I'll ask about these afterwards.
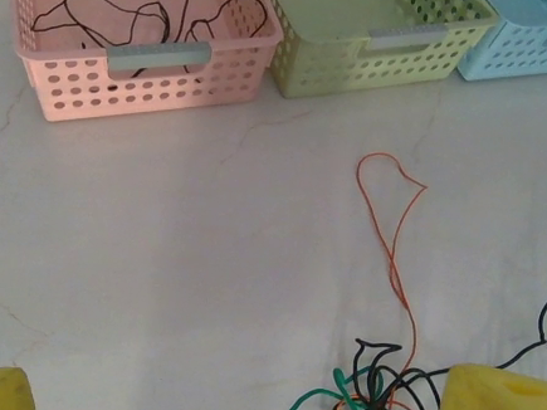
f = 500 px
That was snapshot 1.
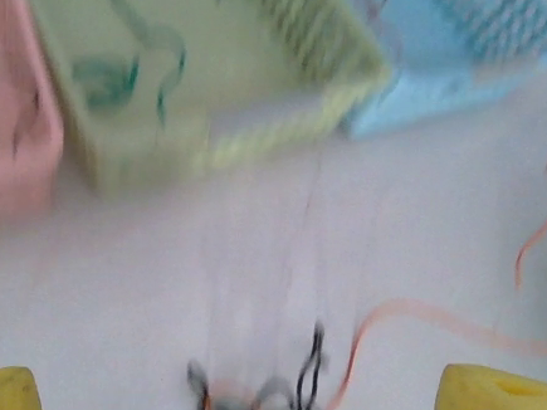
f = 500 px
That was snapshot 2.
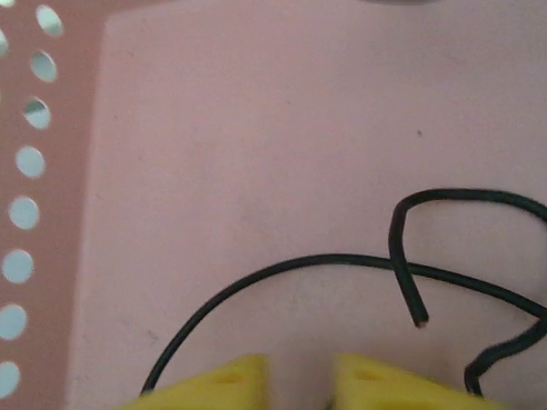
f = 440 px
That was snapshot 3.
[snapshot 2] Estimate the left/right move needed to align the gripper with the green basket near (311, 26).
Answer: 5.9 centimetres to the right or so.
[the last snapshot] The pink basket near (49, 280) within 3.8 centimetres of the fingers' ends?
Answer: No.
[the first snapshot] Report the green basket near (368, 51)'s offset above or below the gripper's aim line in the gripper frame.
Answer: Estimate: 0.6 centimetres up.
